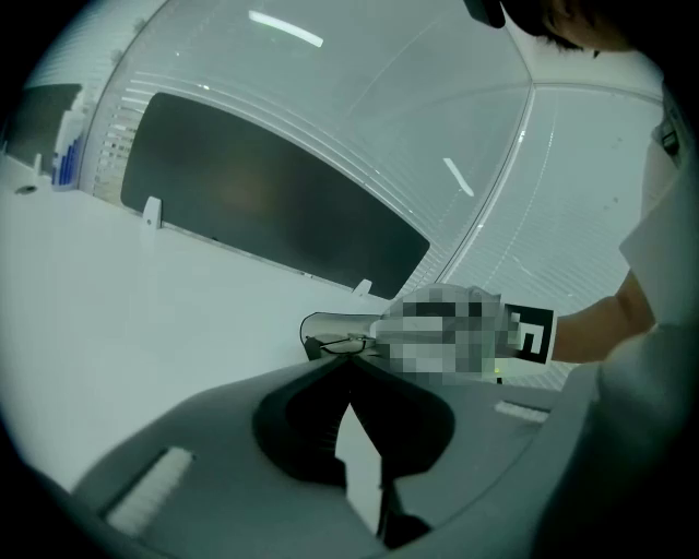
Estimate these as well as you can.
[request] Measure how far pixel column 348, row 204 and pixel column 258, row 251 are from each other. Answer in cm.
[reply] Roughly 22.1 cm
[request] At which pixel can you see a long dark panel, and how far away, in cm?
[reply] column 274, row 209, 29.9 cm
